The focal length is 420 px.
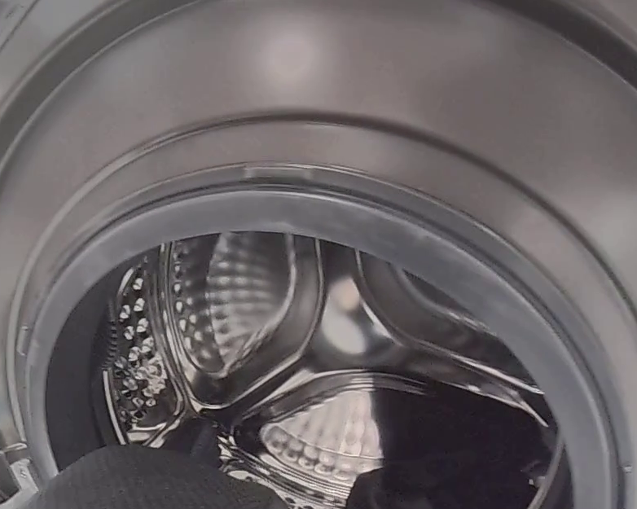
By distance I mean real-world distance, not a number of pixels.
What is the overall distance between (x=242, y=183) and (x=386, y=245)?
51mm

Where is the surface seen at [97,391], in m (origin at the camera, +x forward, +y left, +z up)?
(0.260, 0.155, -0.094)

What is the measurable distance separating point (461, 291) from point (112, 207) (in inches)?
5.22

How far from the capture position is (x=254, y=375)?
0.49 m

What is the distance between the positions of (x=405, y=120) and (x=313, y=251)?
311 mm

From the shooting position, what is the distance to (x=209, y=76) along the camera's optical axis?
0.14m

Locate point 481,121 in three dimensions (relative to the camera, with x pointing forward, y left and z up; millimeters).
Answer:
(129, -49, 40)

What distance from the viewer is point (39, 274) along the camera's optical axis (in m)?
0.18

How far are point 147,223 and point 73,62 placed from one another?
74 millimetres

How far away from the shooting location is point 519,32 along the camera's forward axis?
11.8 centimetres

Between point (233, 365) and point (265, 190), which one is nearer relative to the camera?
point (265, 190)

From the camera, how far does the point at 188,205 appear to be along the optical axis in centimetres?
15.0

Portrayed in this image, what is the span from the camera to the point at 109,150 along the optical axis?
16.0 centimetres

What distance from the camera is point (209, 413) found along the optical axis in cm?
52.2

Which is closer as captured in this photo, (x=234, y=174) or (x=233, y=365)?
(x=234, y=174)

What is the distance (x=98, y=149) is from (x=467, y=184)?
5.41 inches

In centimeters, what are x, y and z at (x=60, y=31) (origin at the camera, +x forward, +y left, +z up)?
(14.2, 9.2, 9.4)

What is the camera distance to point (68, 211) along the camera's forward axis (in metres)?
0.17

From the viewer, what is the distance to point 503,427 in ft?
1.43

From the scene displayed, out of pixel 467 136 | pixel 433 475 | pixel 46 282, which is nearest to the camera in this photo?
pixel 467 136

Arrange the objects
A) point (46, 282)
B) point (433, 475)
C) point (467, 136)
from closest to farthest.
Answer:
point (467, 136), point (46, 282), point (433, 475)

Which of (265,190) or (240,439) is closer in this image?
(265,190)

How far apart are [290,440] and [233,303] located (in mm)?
191
